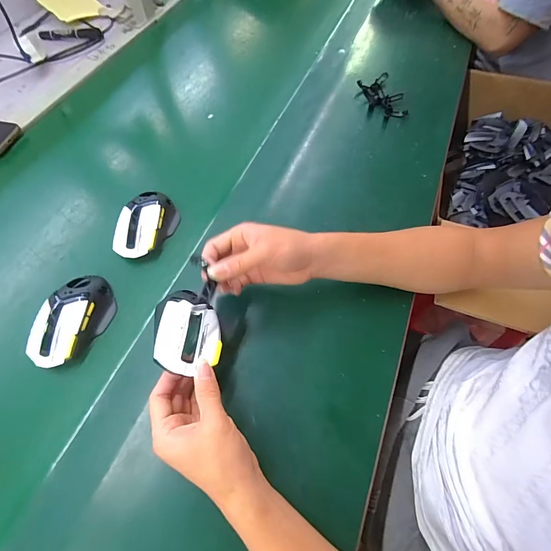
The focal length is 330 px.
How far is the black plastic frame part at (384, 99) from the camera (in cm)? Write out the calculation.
Endpoints: (355, 95), (404, 95)
Physical size ≈ 9.4 cm
Apparent size = 404 − 355 = 49 px
Distance from the camera = focal length × physical size / apparent size = 330 × 9.4 / 49 = 63.3 cm
